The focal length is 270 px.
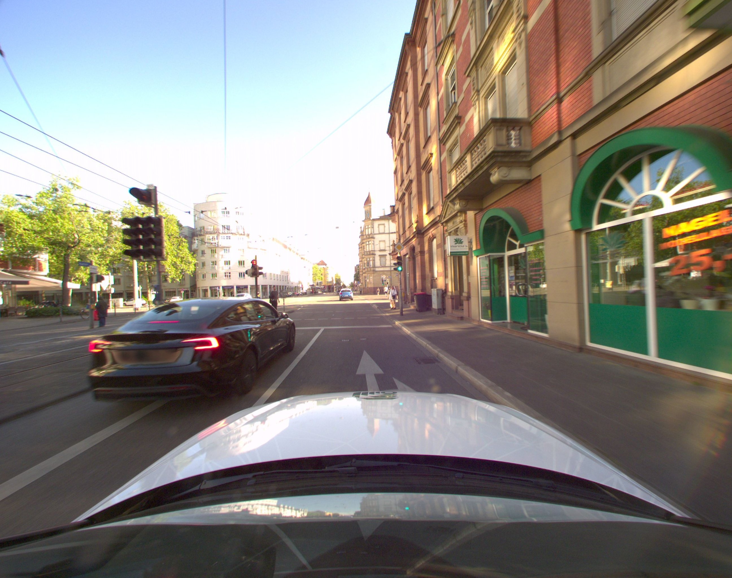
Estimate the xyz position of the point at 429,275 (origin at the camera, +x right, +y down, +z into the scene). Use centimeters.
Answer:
(342, -68, 1593)

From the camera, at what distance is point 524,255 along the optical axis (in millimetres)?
7939

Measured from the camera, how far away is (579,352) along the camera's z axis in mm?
5403

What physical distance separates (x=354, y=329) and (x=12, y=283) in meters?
30.0

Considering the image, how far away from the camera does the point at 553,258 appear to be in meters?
6.00

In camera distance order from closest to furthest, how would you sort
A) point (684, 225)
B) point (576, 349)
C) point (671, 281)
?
point (684, 225) → point (671, 281) → point (576, 349)

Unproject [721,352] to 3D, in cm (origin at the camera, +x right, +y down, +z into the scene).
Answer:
(440, 80, 344)

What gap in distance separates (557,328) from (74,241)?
3629 cm

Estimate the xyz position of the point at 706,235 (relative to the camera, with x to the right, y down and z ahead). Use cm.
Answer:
(435, -66, 355)

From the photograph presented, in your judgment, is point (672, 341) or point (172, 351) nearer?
point (172, 351)

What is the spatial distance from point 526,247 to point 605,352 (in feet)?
10.1

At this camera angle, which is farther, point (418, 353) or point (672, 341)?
point (418, 353)

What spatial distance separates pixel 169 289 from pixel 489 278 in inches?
3244

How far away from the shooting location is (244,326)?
4277 millimetres

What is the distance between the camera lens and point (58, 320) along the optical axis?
64.9 ft

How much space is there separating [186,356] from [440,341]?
5796 millimetres

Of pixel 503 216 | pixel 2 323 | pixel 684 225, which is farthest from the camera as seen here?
pixel 2 323

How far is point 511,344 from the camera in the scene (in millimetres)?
6396

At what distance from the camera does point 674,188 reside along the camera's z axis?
12.7ft

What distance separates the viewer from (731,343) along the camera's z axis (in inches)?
132

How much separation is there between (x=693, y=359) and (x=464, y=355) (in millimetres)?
3210

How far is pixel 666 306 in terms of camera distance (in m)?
4.17

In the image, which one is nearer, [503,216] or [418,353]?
[418,353]
